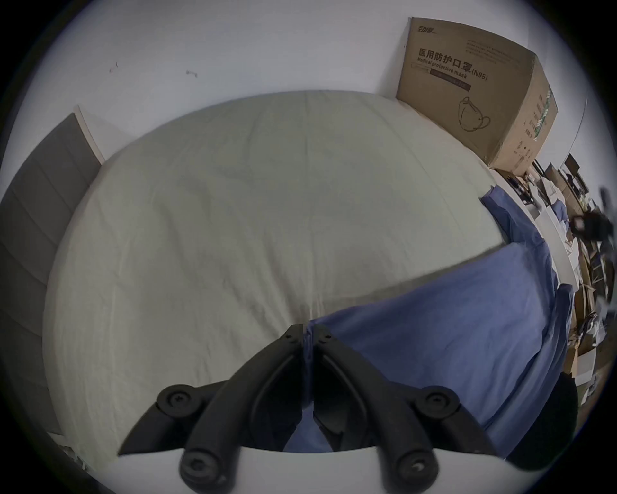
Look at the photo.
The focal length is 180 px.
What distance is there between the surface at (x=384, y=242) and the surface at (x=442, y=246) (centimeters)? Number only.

8.4

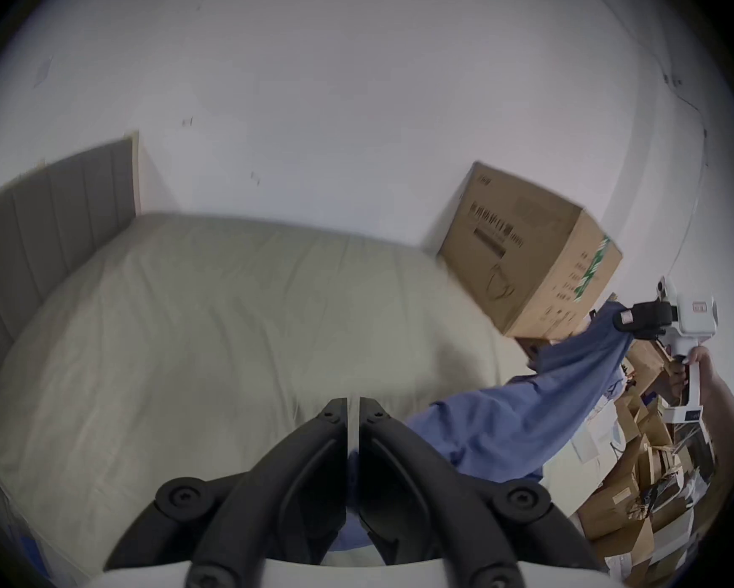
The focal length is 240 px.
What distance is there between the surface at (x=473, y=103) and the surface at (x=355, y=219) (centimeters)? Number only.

76.5

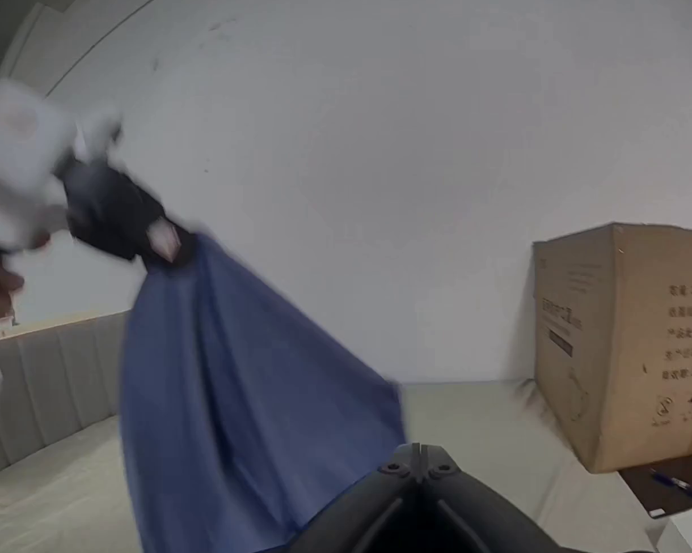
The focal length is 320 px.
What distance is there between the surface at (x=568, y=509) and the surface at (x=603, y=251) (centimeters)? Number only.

47.1

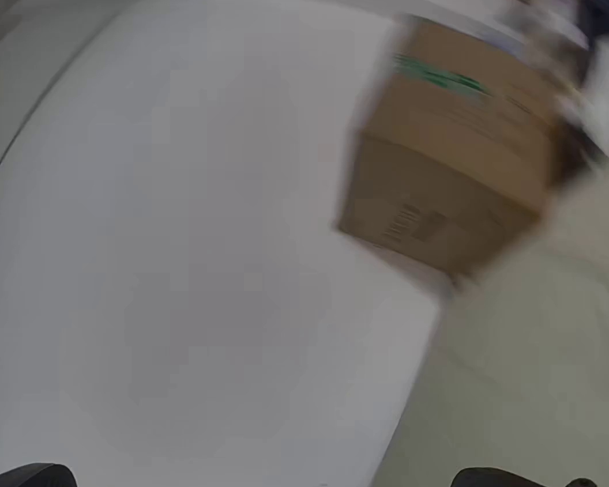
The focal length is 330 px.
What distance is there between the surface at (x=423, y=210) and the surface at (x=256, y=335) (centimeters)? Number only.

71.3

